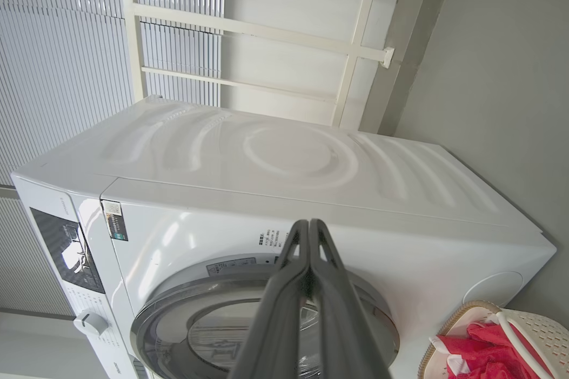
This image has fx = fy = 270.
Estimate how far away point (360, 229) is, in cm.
35.7
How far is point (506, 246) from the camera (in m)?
0.374
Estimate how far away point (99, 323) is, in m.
0.494
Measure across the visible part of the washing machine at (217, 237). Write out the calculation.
Actual size: about 76.4 cm
Edges: (38, 237), (543, 237)
Size in the image = 543 - 38 = 505 px
